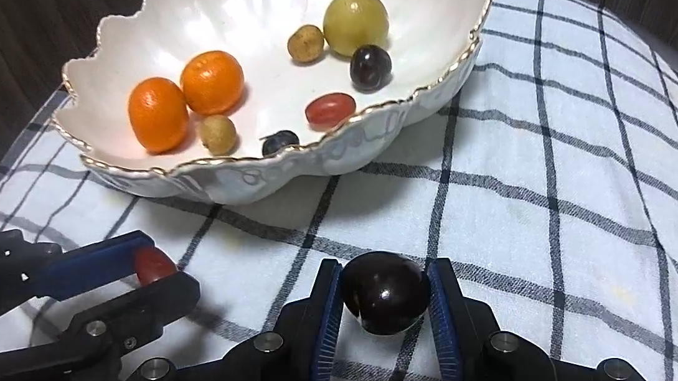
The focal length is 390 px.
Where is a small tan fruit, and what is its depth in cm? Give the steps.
Position in the image: (304, 45)
Edges: (292, 59), (321, 30)
Size in pixels = √((321 − 292)² + (59 − 30)²) = 41 px
Real size ≈ 2.8 cm
Depth = focal length × real size ÷ size in pixels = 390 × 2.8 ÷ 41 = 26.6 cm
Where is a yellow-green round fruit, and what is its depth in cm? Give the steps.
Position in the image: (356, 19)
Edges: (323, 31), (386, 12)
Size in pixels = √((386 − 323)² + (31 − 12)²) = 66 px
Real size ≈ 4.5 cm
Depth = focal length × real size ÷ size in pixels = 390 × 4.5 ÷ 66 = 26.6 cm
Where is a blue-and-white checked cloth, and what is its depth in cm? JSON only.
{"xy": [560, 179], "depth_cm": 19.0}
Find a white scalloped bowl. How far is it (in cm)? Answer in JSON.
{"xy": [242, 8], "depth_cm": 30.6}
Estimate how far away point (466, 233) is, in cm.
17.6
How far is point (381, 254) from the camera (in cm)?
11.5
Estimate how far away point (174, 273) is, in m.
0.125
